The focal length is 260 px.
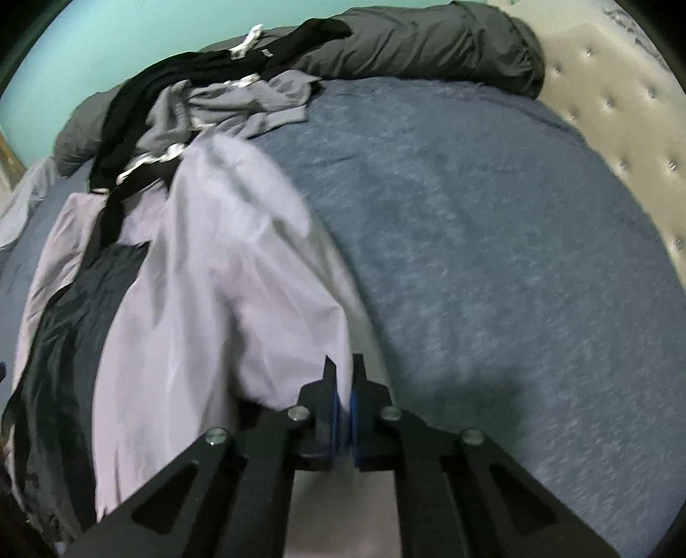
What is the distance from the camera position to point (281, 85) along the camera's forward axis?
0.42 meters

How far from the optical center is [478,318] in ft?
0.67

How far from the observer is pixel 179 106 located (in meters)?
0.33

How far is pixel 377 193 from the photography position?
0.944 feet

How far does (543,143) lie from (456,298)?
1.328 feet

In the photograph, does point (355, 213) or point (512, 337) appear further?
point (355, 213)

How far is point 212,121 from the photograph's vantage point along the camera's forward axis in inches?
14.94

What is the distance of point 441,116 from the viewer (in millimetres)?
379

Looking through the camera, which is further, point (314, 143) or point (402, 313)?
point (314, 143)

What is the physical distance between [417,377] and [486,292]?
10.1 centimetres

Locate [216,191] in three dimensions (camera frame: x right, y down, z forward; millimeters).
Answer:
(-92, -76, 167)

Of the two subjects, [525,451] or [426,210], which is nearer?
[525,451]

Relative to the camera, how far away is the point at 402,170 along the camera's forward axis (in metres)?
0.31

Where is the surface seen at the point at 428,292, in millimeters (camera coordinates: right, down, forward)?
(74, -3, 221)

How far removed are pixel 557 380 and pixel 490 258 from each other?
0.13m

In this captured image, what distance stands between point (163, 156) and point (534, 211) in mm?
589

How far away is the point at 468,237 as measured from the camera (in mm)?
246

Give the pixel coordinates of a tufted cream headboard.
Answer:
[622, 112]
